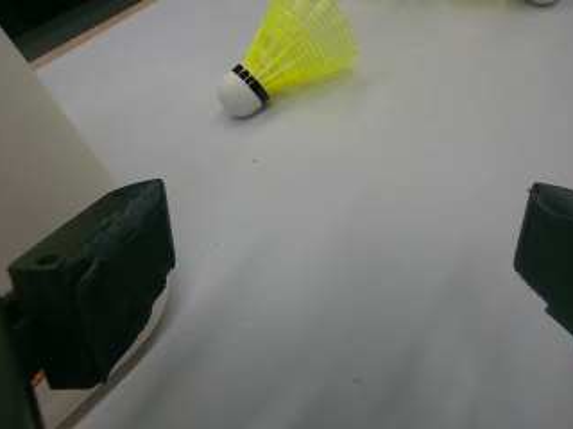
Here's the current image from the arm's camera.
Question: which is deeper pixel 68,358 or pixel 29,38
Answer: pixel 29,38

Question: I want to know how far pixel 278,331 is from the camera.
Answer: ~14.0 cm

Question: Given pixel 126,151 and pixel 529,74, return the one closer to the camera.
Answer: pixel 529,74

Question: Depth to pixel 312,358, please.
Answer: ~13.0 cm

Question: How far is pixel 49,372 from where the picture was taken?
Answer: ~7.0 cm

